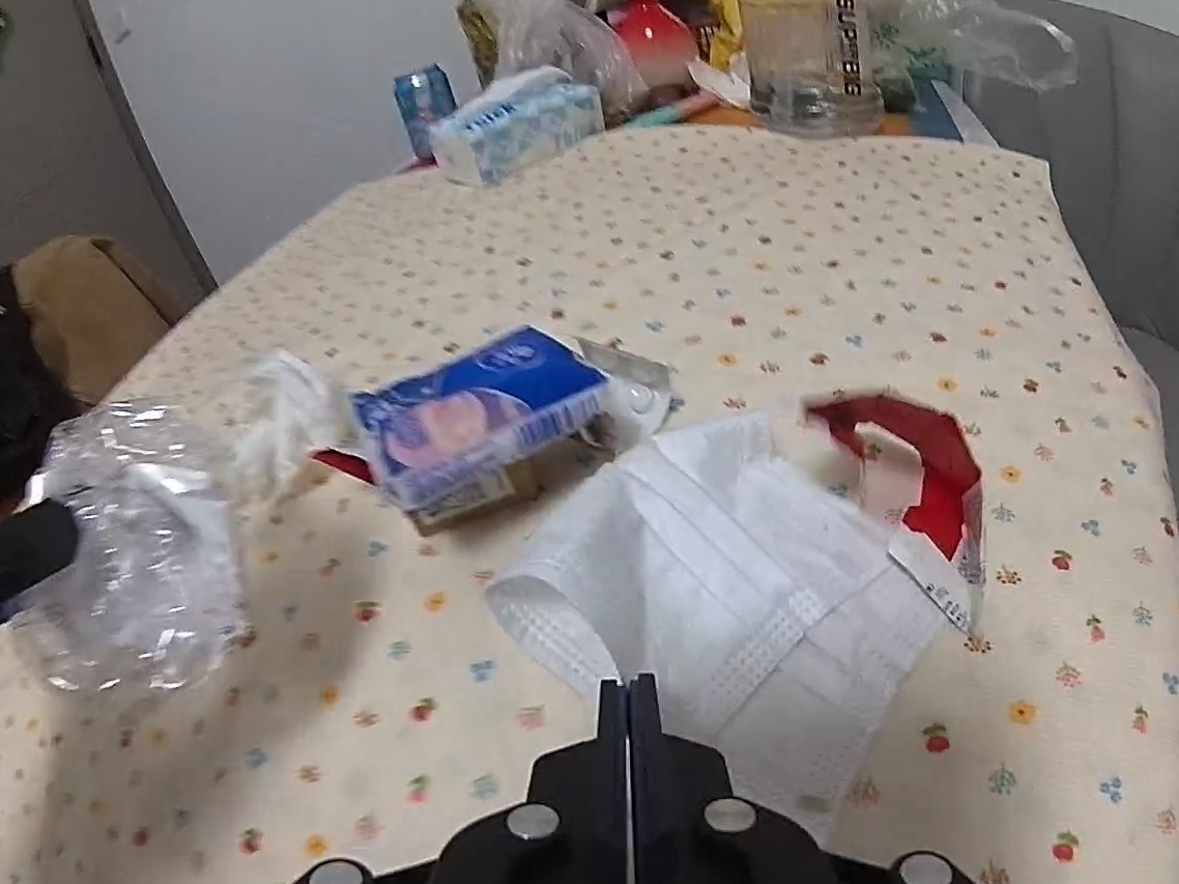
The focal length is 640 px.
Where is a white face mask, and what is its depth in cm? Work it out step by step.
Pixel: (752, 566)
Endpoints: (572, 493), (897, 694)
Apparent span = sqrt((897 - 572)^2 + (694 - 493)^2) = 382 px
Actual span: about 10.6 cm
Distance = focal length * actual span / apparent span = 640 * 10.6 / 382 = 17.8 cm
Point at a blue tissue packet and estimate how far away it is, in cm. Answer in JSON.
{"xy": [478, 410], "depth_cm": 18.5}
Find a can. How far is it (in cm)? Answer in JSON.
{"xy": [424, 95], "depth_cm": 57.1}
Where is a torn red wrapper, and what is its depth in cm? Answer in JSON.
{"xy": [951, 463], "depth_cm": 16.6}
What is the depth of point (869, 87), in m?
0.402
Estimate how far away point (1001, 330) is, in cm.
23.8
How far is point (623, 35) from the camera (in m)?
0.565
